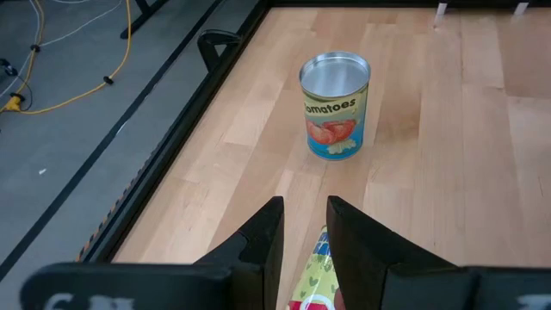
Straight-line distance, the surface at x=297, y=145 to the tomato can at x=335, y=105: 10.3 centimeters.
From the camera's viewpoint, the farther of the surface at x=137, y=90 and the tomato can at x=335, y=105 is the surface at x=137, y=90.
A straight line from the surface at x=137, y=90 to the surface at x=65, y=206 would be 89.1 centimeters long.
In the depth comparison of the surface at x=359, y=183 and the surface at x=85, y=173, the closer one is the surface at x=359, y=183.
